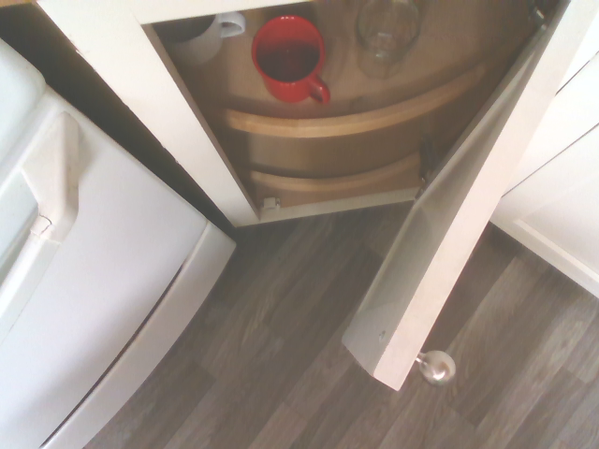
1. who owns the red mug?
can't tell from a photo
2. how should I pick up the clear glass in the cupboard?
gently, light grip, it may break
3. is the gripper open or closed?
can't tell, no gripper in view
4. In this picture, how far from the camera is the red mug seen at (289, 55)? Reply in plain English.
I'd say 74.3 centimeters.
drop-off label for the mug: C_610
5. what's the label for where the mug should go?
The mug's drop-off label is C_610.
